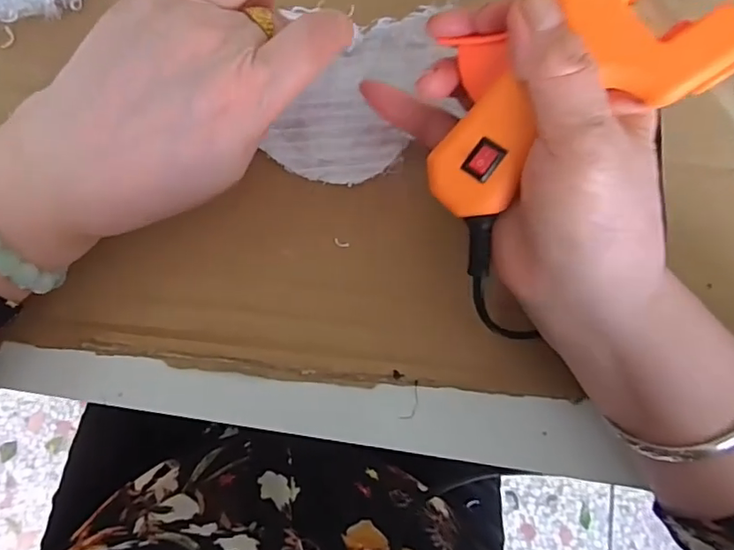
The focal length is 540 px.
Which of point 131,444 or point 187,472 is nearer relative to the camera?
point 187,472

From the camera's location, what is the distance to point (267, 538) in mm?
263

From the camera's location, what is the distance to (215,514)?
0.971ft

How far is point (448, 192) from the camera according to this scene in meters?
0.218

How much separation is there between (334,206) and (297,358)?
0.073 m

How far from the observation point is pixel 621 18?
188 millimetres

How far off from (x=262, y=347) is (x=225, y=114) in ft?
0.369

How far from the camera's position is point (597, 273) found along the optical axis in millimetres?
205

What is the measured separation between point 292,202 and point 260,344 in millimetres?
67

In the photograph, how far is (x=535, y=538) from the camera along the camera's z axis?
1126mm

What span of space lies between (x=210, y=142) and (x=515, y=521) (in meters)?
1.114

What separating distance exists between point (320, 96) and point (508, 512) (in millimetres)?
1055

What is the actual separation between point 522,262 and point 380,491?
20.1 cm

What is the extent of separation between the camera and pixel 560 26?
7.09 inches

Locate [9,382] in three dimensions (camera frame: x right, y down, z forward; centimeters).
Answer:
(-16.2, 4.8, 22.9)

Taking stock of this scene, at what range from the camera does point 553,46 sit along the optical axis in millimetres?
180

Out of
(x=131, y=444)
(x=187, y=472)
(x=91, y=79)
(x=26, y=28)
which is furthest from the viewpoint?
(x=131, y=444)

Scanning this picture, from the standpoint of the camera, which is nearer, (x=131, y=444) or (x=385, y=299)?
(x=385, y=299)

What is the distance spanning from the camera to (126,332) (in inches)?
9.17

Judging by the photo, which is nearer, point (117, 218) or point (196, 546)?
point (117, 218)

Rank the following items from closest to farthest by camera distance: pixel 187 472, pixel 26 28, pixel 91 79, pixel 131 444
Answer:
1. pixel 91 79
2. pixel 26 28
3. pixel 187 472
4. pixel 131 444

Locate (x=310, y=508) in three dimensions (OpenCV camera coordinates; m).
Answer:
(-0.035, 0.129, 0.318)

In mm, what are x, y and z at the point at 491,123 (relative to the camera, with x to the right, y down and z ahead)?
(46, -59, 208)
